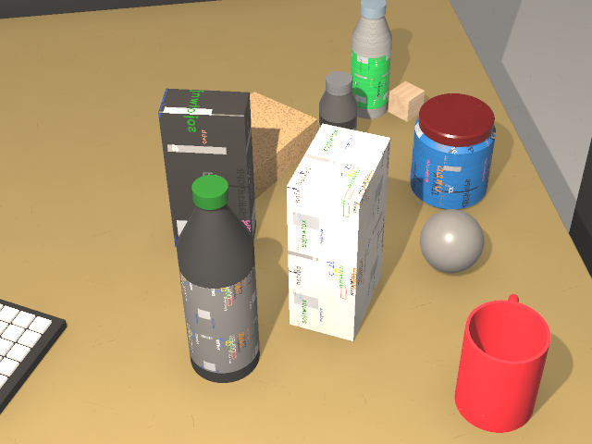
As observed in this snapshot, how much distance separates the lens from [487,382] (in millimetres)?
868

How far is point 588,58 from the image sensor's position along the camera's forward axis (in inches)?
107.88

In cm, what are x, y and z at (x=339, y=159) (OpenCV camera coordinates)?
(4.0, -5.7, 90.9)

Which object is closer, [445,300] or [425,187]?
[445,300]

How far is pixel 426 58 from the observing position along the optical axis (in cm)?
135.9

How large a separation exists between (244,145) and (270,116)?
21.5 cm

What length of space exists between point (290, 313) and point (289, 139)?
0.820 feet

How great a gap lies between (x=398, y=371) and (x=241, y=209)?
23.5cm

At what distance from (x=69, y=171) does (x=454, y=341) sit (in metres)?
0.502

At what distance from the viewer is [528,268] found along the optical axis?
1062mm

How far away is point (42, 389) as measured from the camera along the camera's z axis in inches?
37.40

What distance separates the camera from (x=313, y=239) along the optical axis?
0.915 m

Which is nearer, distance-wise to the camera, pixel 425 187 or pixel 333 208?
pixel 333 208

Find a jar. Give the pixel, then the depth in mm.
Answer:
[452,151], 1071 mm

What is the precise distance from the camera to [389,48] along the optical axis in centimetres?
120.5

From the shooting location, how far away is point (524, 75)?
2684 mm

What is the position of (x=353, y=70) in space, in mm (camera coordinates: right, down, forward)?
(71, -185, 1225)
